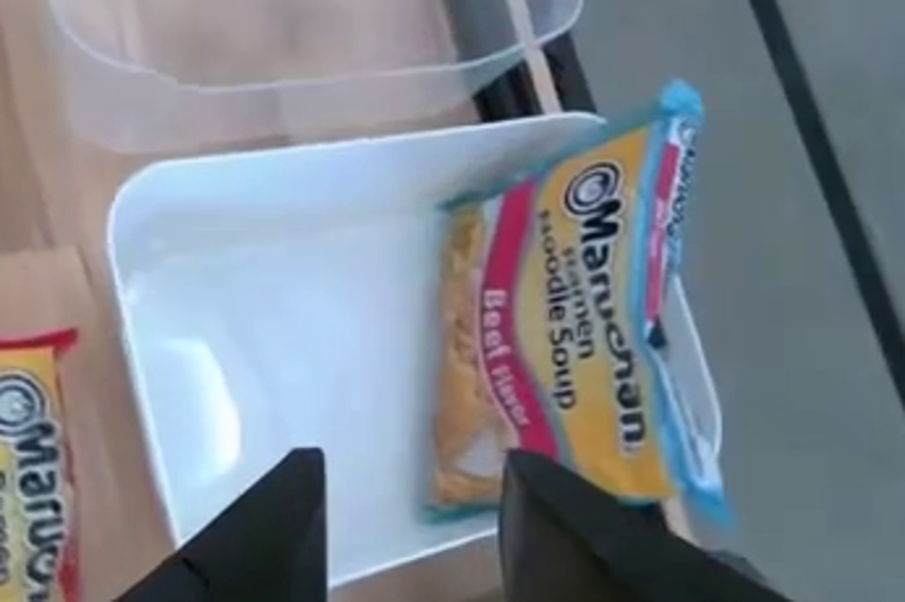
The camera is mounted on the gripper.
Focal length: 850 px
The horizontal offset in the image from the tool tip to the blue-edged packet at (574, 297) is seventy millimetres to the right.
The horizontal offset in the image from the tool tip to the white bin at (270, 315) is thirty-seven millimetres to the left.
The camera is separated from the blue-edged packet at (574, 297) by two hundred eighty-eight millimetres.
The gripper's remaining advance to be level with the white bin at (270, 315) is two hundred twenty-two millimetres.
